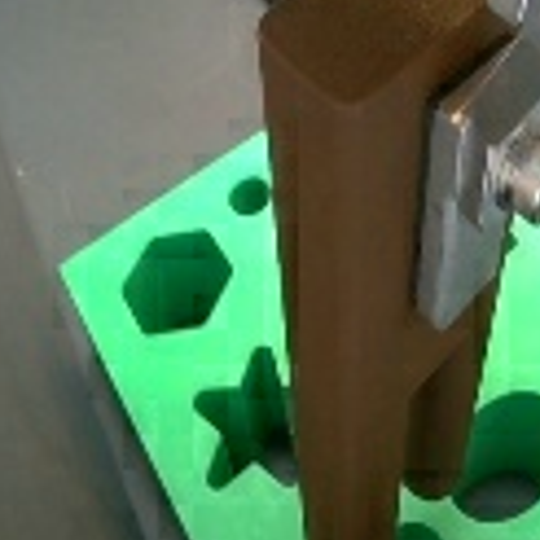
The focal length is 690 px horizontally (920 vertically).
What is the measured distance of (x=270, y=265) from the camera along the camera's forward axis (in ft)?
1.09

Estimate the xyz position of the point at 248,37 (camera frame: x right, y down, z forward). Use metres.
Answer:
(-0.014, -0.125, 0.520)

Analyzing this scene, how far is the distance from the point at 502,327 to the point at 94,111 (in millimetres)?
316

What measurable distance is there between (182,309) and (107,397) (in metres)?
0.05

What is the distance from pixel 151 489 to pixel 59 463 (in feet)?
0.14

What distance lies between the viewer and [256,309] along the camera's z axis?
319mm

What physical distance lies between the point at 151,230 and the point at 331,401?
0.22 meters

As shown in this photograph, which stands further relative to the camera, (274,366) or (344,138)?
(274,366)

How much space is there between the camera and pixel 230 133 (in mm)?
467

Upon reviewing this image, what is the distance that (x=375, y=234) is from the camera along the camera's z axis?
0.13 metres

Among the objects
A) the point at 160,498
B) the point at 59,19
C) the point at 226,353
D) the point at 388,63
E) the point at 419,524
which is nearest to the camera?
the point at 388,63

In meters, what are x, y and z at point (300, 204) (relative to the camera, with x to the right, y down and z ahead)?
(0.006, -0.009, 0.131)

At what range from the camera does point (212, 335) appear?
0.32 metres

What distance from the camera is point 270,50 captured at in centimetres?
11.7

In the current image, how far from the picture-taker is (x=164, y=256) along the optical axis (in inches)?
14.16

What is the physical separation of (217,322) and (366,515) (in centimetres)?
14.7

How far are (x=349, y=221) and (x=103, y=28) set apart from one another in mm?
466

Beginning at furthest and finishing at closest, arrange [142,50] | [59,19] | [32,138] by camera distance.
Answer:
1. [59,19]
2. [142,50]
3. [32,138]

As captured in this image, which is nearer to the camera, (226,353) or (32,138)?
(226,353)

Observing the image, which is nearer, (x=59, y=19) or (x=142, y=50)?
(x=142, y=50)

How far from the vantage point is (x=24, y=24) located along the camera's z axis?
56.8cm

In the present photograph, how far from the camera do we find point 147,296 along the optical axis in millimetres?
358

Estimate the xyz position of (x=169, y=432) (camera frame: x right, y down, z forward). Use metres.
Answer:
(-0.042, 0.051, 0.291)
